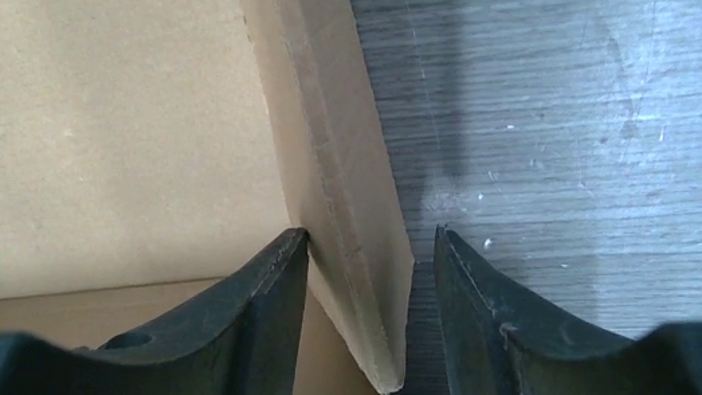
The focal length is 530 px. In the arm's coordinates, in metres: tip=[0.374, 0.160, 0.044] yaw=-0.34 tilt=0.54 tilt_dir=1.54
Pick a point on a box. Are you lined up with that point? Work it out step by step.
Box: pixel (161, 108)
Going straight down, the gripper lands at: (366, 237)
Gap right in the image ≈ -0.076 m
Gap up in the image ≈ 0.027 m
Image right, in the arm's axes = (cos(yaw), sin(yaw)) = (cos(-0.34), sin(-0.34)) = (0.943, -0.333)
Image up, in the arm's axes = (-sin(yaw), cos(yaw)) = (0.333, 0.943)
Move = gap right × image right + gap up × image up = -0.076 × (0.943, -0.333) + 0.027 × (0.333, 0.943) = (-0.063, 0.051) m
Goal = tip + move = (0.374, 0.160) + (-0.063, 0.051) = (0.311, 0.211) m
Distance to move = √((-0.063)² + 0.051²) = 0.081 m
Lined up (within 0.02 m)? 0.081 ≥ 0.02, so no
